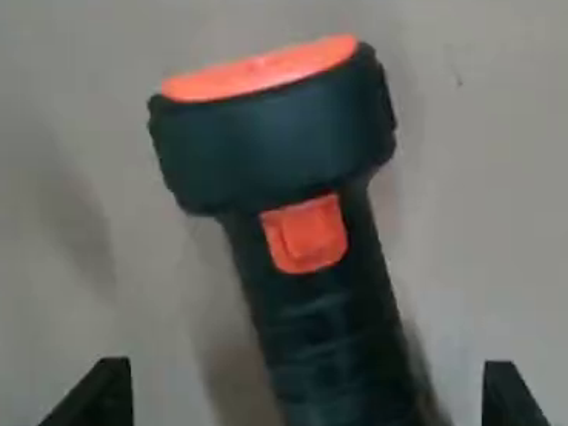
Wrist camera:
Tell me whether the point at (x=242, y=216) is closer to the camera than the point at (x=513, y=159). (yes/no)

yes

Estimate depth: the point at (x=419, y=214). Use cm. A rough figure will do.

approximately 19 cm

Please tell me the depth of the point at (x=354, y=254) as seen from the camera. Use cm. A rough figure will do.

approximately 12 cm

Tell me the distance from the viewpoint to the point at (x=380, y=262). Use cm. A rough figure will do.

approximately 13 cm

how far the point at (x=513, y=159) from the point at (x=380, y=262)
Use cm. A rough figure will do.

approximately 8 cm

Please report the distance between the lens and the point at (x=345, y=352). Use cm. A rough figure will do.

approximately 12 cm

